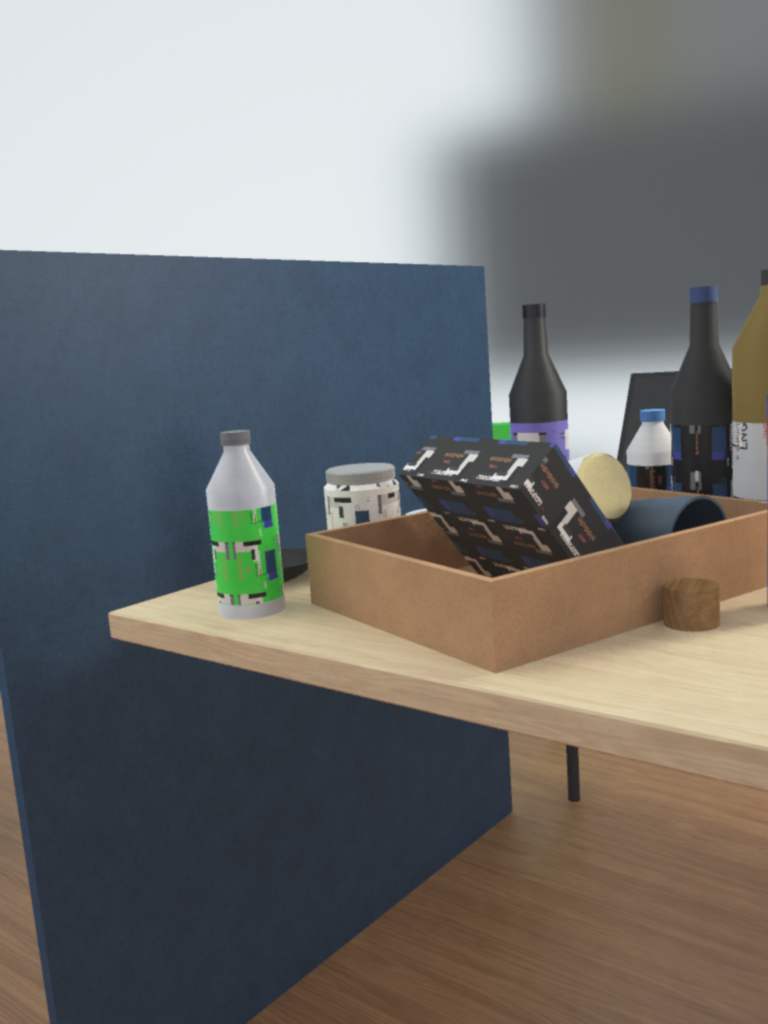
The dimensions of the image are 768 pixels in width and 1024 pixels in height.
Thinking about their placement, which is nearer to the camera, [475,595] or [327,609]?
[475,595]

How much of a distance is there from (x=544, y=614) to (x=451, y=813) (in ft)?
4.288

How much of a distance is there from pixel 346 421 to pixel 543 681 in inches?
38.54

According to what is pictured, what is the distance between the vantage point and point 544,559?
2.979 feet

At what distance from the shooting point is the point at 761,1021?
1.452m

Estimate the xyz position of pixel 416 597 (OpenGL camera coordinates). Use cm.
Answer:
(2.8, -7.5, -82.5)

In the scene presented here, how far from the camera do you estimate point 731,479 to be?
1057 mm

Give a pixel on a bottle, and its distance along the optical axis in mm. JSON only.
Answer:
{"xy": [702, 406], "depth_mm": 1041}

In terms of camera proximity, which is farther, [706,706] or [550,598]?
[550,598]

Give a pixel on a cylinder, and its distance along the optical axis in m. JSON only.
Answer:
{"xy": [691, 604], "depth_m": 0.809}

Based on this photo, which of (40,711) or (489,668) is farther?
(40,711)

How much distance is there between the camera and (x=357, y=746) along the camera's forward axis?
1.710 m

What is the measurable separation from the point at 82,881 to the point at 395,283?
3.634 feet

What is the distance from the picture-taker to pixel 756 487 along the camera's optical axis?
38.97 inches

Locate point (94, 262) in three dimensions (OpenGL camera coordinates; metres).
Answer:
(-0.381, 0.328, -1.239)

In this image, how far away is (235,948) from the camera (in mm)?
1502

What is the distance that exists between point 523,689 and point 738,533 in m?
0.321

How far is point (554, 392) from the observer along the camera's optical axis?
1.210m

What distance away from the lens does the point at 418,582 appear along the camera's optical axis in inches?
32.23
